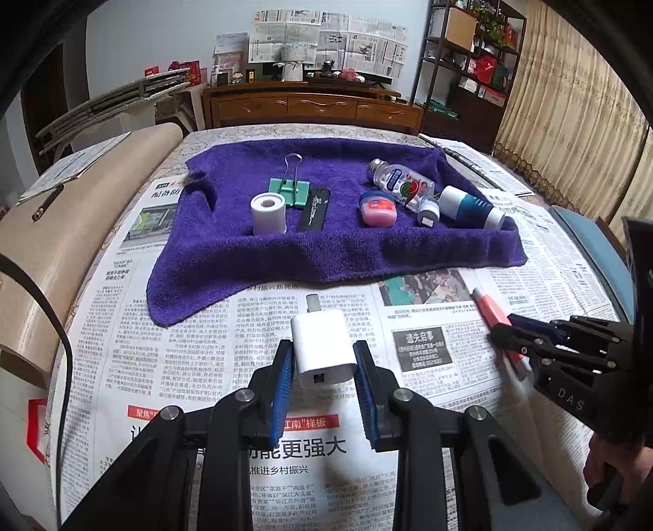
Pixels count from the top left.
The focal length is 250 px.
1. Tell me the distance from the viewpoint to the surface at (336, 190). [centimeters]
Somewhere near 26.9 centimeters.
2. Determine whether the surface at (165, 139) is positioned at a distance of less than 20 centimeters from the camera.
No
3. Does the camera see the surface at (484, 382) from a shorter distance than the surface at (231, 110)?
Yes
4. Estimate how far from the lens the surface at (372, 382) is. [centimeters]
It's about 8.9 centimeters away.
